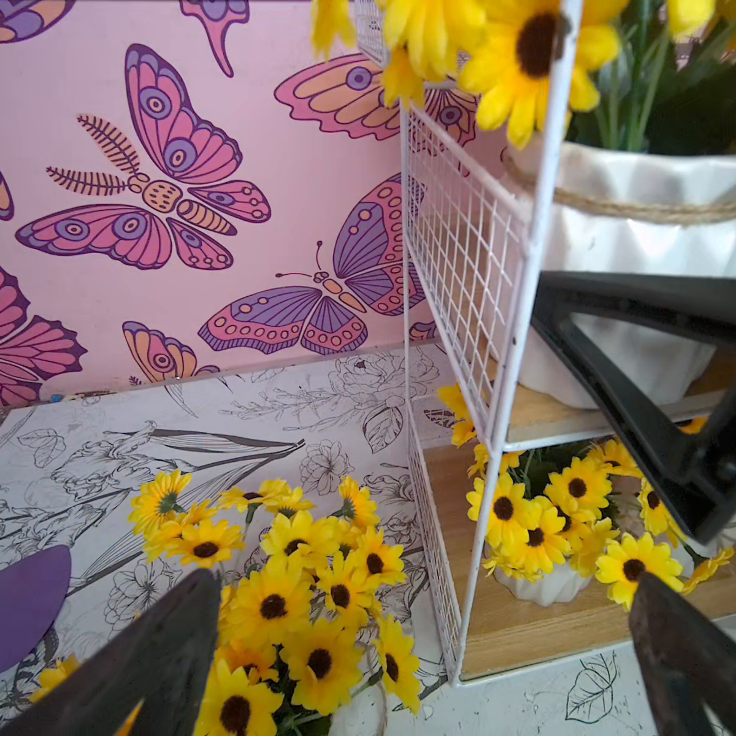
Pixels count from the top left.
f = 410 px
To face the sunflower pot located at column 646, row 242 head-on, the hand should translate 0.064 m right and 0.063 m up.
Counting only the direction the gripper points, the sunflower pot located at column 646, row 242 is ahead of the jaw tips by 0.059 m.
